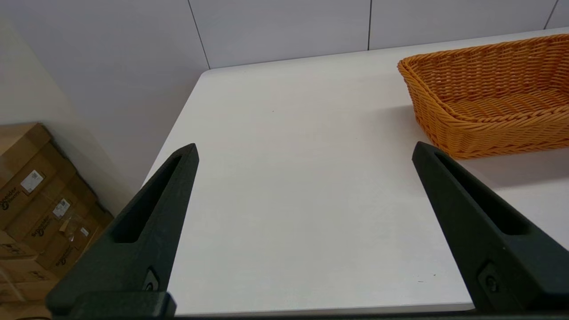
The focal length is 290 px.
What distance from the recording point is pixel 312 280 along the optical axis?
0.970 ft

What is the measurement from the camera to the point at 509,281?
6.9cm

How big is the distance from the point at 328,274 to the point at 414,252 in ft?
0.317

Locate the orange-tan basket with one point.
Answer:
(488,97)

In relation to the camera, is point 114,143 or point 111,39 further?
point 114,143

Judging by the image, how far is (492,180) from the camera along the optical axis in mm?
366

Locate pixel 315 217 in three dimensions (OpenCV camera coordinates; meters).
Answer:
(0.033, 0.065, 0.351)

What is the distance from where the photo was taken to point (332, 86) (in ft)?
1.873

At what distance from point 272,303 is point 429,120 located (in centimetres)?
30.3

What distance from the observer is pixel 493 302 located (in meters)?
0.075

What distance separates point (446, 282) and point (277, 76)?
0.494 m

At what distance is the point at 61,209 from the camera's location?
83.4 cm

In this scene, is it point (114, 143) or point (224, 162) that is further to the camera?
point (114, 143)

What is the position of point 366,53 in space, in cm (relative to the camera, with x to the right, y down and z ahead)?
(18.2, -25.9, 66.8)

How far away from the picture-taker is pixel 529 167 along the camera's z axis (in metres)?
0.377

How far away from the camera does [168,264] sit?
0.279 ft

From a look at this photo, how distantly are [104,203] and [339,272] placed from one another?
0.994m
